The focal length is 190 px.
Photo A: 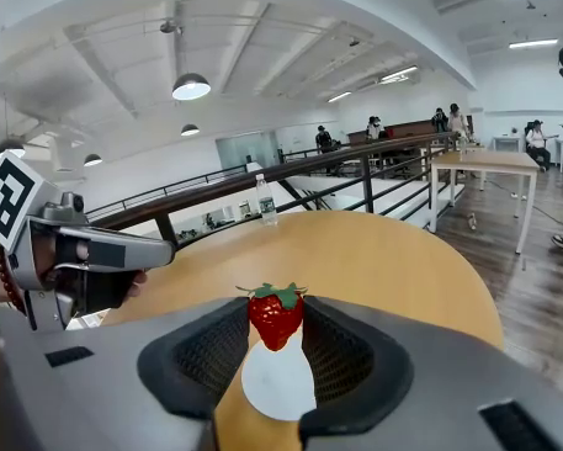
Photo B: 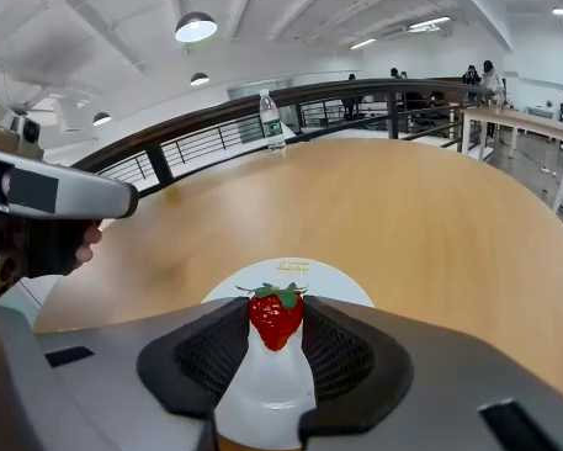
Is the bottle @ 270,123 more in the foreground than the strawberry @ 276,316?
Nope.
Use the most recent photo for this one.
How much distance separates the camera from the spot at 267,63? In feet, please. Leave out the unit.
14.6
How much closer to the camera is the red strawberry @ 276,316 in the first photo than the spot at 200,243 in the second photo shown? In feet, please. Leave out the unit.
0.6
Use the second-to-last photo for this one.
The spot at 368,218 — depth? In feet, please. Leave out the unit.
2.2
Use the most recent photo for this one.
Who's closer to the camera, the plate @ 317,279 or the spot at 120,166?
plate @ 317,279
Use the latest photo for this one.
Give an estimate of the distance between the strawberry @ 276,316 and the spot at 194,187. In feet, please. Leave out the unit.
1.8
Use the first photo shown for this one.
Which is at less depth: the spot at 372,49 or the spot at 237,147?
spot at 372,49
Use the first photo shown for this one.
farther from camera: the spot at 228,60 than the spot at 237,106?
Nope.
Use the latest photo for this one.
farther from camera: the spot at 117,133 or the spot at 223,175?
spot at 117,133
